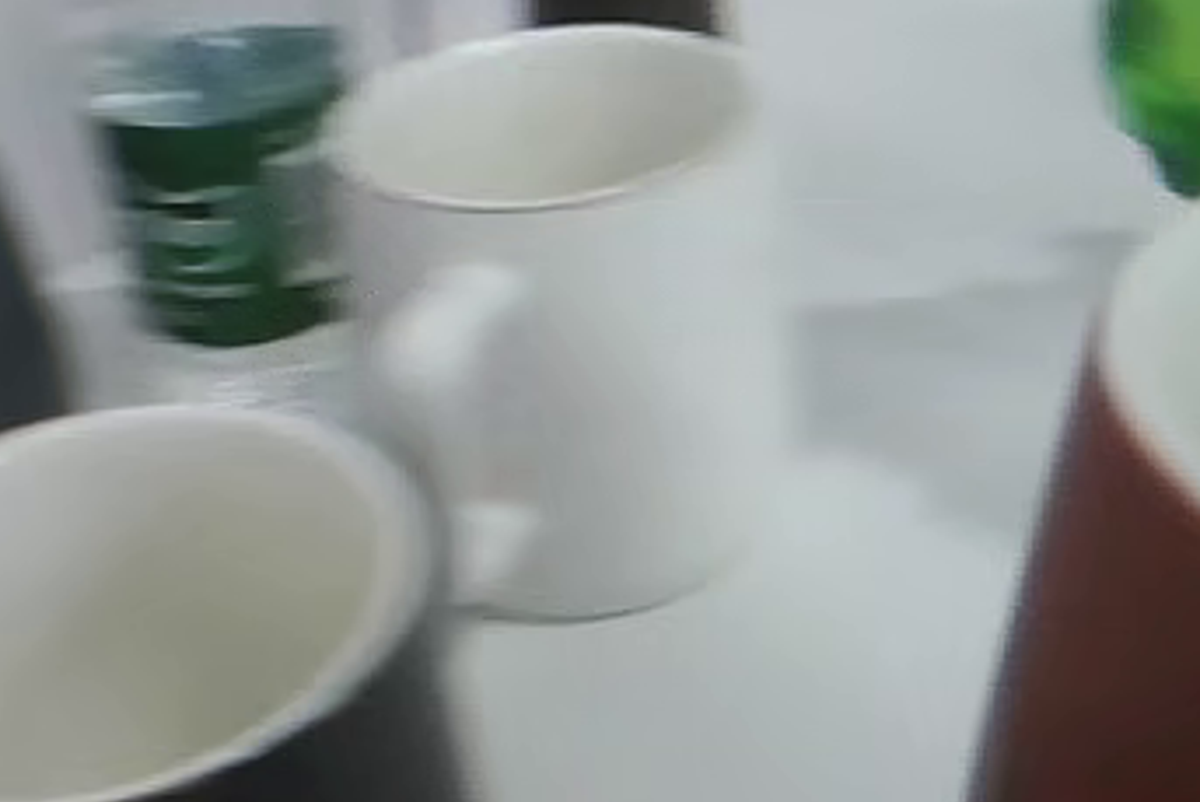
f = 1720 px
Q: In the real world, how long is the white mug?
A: 11.4 cm
